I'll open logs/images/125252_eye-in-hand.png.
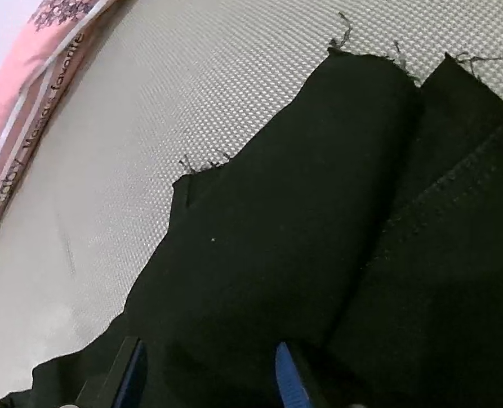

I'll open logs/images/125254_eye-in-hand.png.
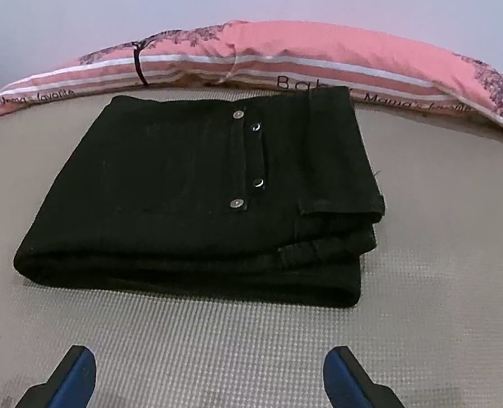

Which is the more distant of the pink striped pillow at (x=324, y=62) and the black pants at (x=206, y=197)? The pink striped pillow
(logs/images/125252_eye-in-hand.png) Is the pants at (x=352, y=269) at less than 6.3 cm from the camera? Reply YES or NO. NO
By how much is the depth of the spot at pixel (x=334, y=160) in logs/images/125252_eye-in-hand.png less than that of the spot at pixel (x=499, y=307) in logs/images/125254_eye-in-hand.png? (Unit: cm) 8.9 cm
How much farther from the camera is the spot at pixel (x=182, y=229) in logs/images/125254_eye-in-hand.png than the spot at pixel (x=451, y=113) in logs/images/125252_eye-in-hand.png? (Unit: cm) 11.0 cm
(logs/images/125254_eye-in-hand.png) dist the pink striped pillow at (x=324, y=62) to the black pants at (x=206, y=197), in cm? 25.6 cm
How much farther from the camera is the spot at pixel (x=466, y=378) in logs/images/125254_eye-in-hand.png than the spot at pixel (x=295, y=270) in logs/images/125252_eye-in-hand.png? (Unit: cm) 5.6 cm
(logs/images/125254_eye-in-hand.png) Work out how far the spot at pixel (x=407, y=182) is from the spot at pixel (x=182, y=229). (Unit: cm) 22.6 cm
